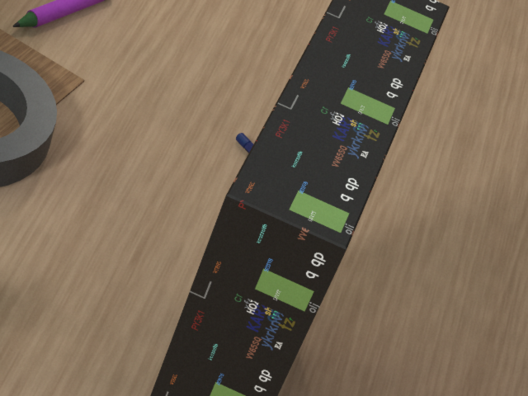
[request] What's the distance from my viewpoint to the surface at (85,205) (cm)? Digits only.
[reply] 97.7
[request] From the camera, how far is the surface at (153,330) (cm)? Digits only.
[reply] 92.0
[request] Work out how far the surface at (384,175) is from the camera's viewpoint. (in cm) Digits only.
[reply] 108.3
